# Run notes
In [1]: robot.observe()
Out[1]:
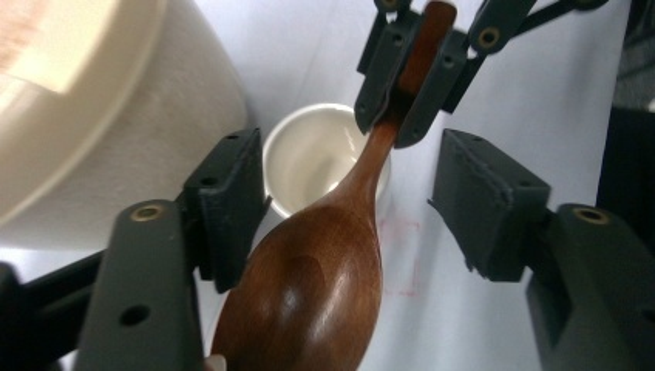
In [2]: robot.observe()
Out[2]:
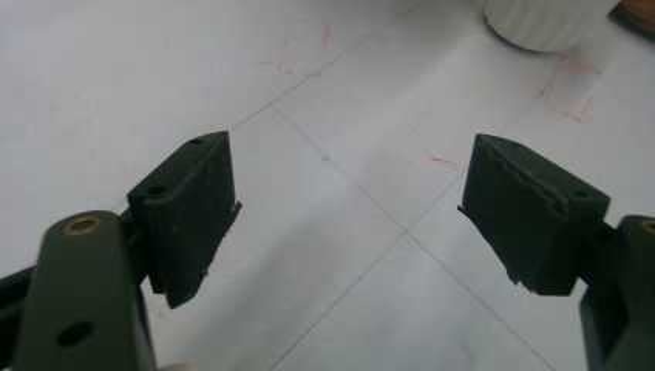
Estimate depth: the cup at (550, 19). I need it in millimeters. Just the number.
169
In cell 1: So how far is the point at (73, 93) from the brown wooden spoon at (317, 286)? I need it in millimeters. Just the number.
95
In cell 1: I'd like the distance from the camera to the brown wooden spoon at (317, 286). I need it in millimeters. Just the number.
88
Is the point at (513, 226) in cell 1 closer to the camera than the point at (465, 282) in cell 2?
Yep.
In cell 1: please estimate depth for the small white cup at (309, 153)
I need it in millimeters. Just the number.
188
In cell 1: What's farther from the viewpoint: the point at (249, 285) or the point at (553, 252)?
point at (249, 285)
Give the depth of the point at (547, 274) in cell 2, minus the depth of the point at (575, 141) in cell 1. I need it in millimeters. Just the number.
-131
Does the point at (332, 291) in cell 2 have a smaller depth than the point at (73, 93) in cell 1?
Nope.
